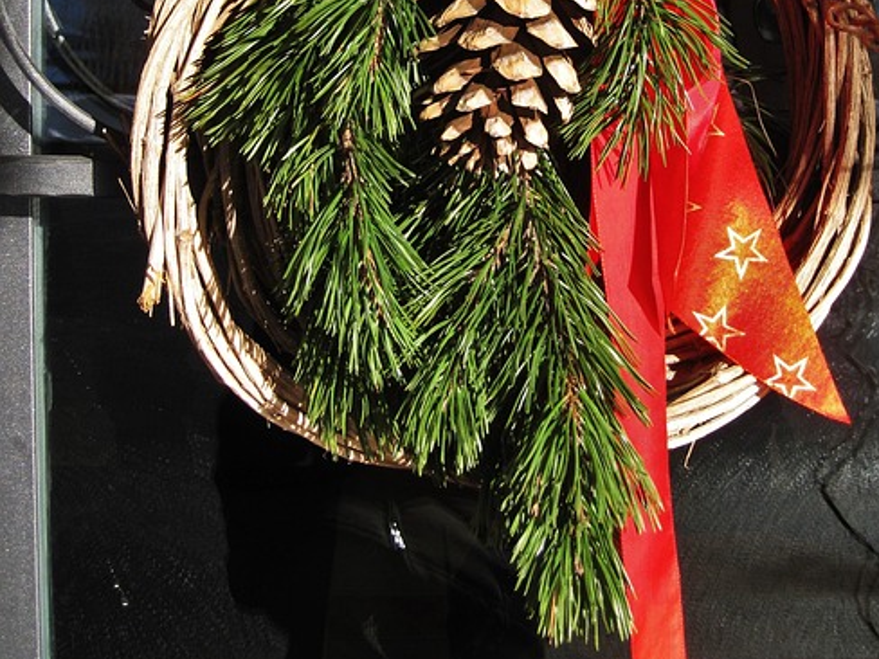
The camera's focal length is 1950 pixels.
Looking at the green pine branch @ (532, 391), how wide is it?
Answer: 9.8 centimetres.
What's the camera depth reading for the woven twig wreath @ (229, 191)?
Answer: 88.1 centimetres.
